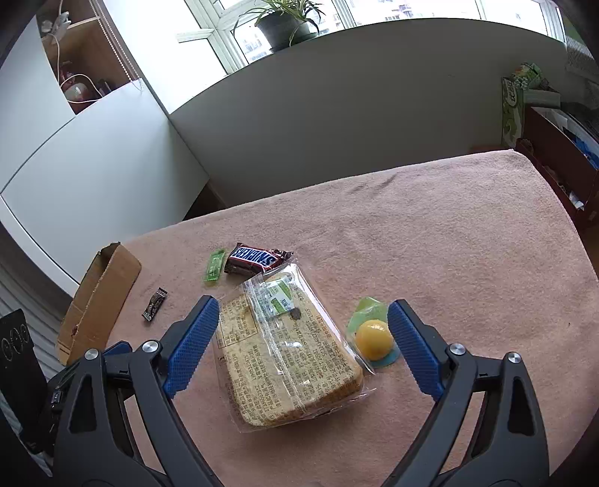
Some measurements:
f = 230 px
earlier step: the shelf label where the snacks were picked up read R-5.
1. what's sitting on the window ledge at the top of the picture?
a potted plant
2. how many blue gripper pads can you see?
there are two blue gripper pads.
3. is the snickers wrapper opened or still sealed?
still sealed
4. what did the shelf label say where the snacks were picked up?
the shelf label said R-5.
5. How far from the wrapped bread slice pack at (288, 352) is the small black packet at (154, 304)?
about 23.1 centimeters
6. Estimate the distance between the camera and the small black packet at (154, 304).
about 25.6 centimeters
